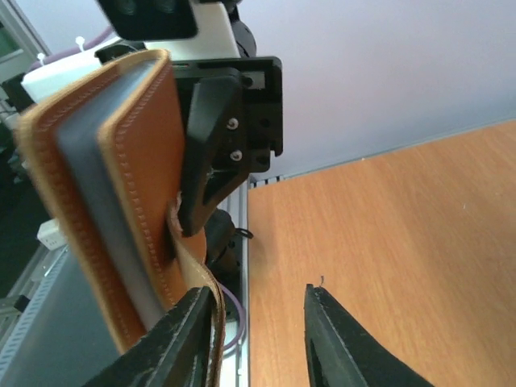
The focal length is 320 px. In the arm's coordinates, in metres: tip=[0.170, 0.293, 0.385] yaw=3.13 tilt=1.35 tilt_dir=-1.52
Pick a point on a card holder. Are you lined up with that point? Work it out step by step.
Card holder: pixel (101, 144)
Where the gripper would land if lowered straight down: below the picture
Offset right in the picture ≈ -0.023 m
Offset up in the picture ≈ 0.011 m
Picture right, in the arm's axes = (cos(yaw), sin(yaw)) = (cos(3.13), sin(3.13)) = (-1.000, 0.012)
Picture up, in the arm's axes = (-sin(yaw), cos(yaw)) = (-0.012, -1.000)
Move = offset right · picture right + offset up · picture up = -0.023 · (-1.000, 0.012) + 0.011 · (-0.012, -1.000) = (0.023, -0.011) m
Goal = tip + move = (0.170, 0.293) + (0.023, -0.011) = (0.193, 0.282) m
Distance to move = √(0.023² + (-0.011)²) = 0.025 m
Lined up (within 0.02 m)? 0.025 ≥ 0.02, so no
